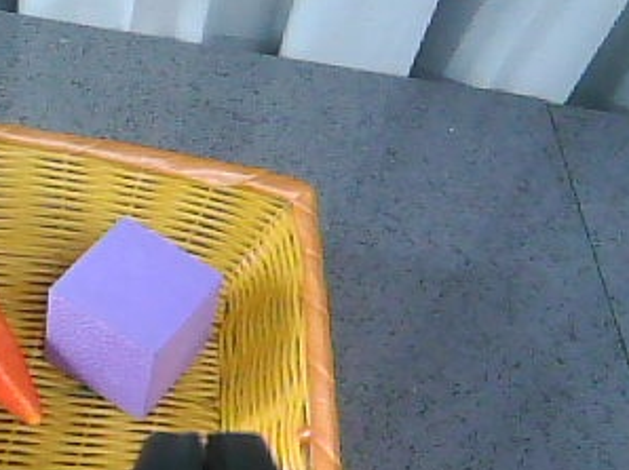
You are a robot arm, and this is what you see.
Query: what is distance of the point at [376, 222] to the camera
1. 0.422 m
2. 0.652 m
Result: 2
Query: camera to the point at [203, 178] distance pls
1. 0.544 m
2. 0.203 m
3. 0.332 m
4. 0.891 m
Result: 1
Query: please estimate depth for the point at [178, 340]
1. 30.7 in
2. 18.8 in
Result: 2
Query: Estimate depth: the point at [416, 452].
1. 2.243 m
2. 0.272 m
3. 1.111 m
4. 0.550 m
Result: 4
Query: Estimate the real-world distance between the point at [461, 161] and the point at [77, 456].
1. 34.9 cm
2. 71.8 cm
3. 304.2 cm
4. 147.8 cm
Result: 1
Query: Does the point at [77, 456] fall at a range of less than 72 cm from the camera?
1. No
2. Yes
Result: 2
